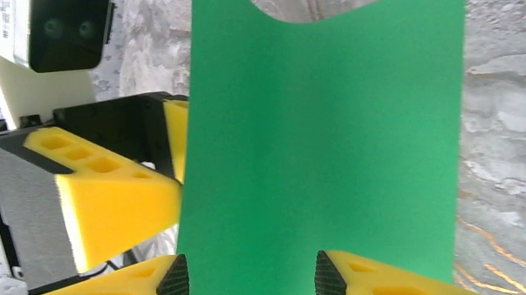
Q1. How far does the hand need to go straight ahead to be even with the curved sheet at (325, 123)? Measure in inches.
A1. roughly 4.1 inches

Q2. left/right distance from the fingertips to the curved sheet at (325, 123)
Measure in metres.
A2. right 0.042 metres

